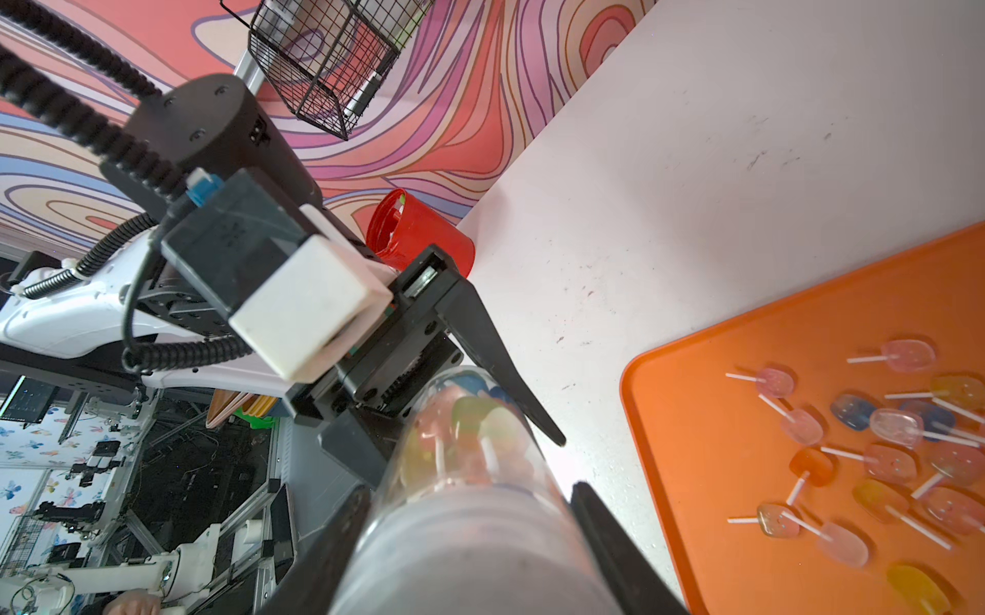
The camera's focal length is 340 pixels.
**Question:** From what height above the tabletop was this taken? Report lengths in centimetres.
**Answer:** ~37.2 centimetres

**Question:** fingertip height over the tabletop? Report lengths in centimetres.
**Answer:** ~29.1 centimetres

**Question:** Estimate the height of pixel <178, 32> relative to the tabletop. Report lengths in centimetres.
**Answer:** ~45.3 centimetres

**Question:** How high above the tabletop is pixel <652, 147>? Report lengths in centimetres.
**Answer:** ~0.0 centimetres

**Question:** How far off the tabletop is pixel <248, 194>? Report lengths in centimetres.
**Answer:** ~36.2 centimetres

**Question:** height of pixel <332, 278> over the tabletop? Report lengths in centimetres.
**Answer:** ~33.9 centimetres

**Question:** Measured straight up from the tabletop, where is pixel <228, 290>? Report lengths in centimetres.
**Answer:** ~35.7 centimetres

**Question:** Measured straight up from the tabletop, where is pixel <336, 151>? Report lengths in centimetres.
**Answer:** ~22.7 centimetres

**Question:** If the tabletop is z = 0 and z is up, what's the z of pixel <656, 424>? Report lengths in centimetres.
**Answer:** ~0.0 centimetres

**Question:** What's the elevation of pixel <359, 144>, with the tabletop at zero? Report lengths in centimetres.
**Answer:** ~20.4 centimetres

